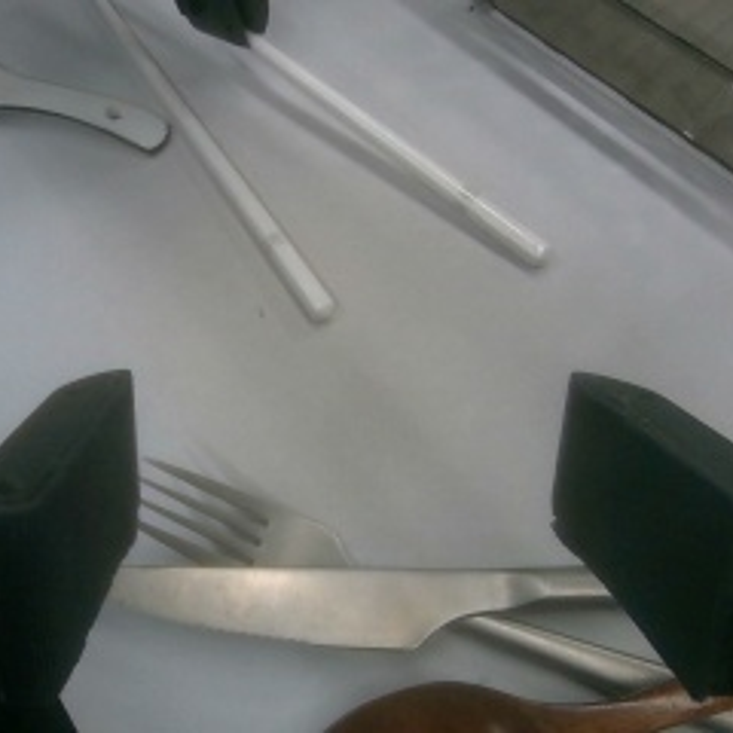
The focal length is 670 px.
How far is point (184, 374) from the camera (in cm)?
21.2
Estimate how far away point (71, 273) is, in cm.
23.2
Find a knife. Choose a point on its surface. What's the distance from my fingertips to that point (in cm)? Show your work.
Where the fingertips would meet: at (338, 405), depth: about 11.2 cm
Knife: at (364, 609), depth: about 17.0 cm
Ahead = object depth - fingertip depth = 17.0 - 11.2 = 5.8 cm
Right of the fingertips: about 1.1 cm
Down from the fingertips: about 5.6 cm
Straight-line distance = sqrt(ahead^2 + right^2 + down^2) = sqrt(5.8^2 + 1.1^2 + 5.6^2) = 8.1 cm
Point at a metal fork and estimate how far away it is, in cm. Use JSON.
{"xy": [251, 532], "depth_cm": 18.5}
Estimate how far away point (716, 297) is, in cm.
20.8
